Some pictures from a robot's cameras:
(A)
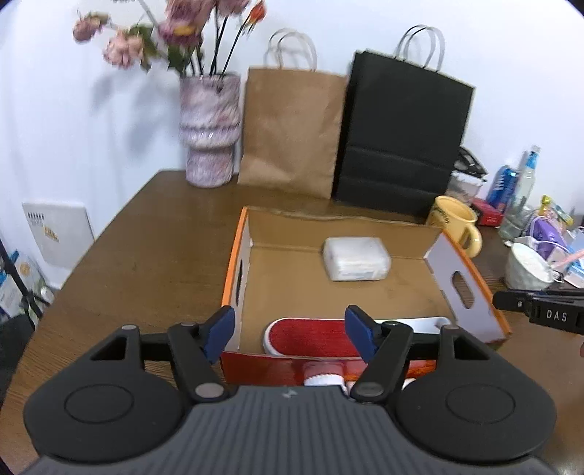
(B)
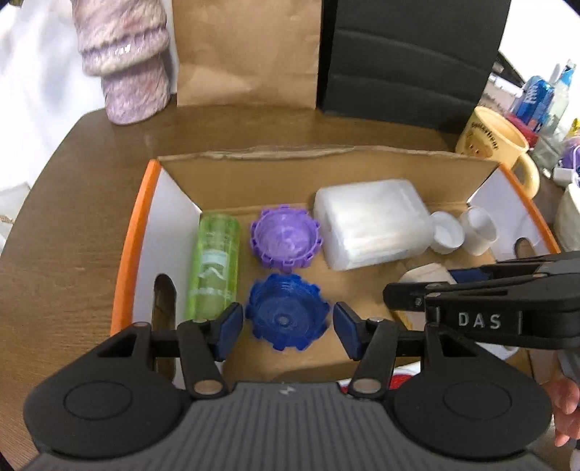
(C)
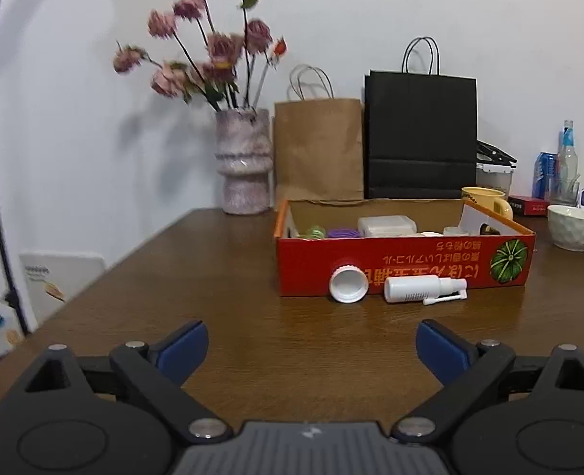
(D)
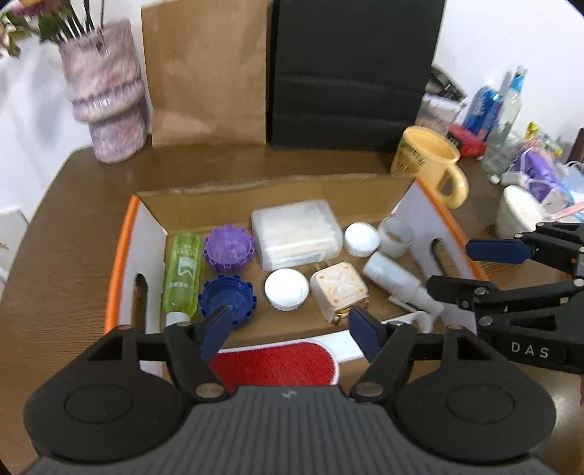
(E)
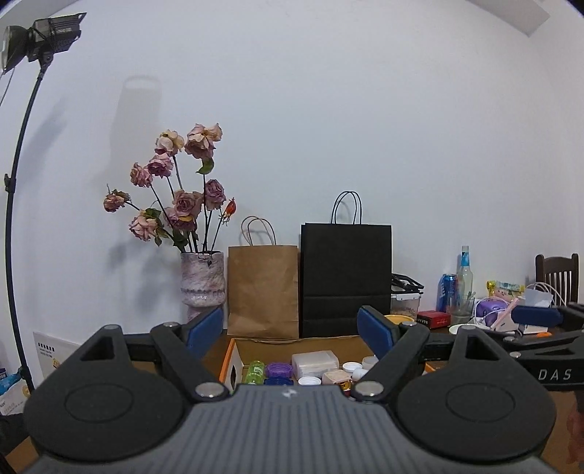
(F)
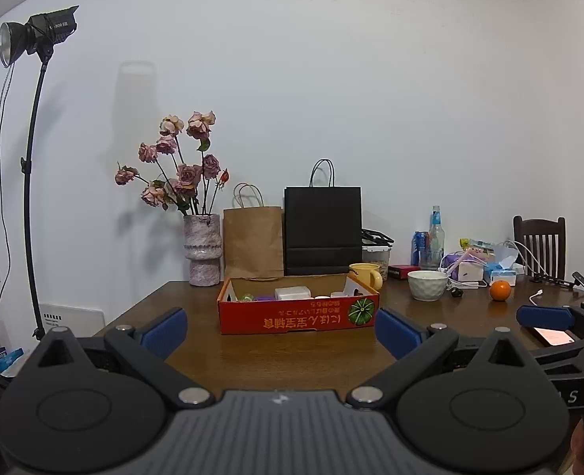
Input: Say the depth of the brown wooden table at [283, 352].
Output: 19.0 inches
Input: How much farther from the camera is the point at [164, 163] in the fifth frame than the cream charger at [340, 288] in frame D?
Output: 12.7 inches
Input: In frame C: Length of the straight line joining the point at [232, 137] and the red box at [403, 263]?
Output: 20.0 inches
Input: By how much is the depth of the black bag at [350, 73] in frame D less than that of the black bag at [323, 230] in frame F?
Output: 24.3 inches
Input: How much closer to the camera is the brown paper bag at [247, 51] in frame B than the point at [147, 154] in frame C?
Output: 24.2 inches
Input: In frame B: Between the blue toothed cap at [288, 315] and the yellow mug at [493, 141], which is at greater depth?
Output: the yellow mug
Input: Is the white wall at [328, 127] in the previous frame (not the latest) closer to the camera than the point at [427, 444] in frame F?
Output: no
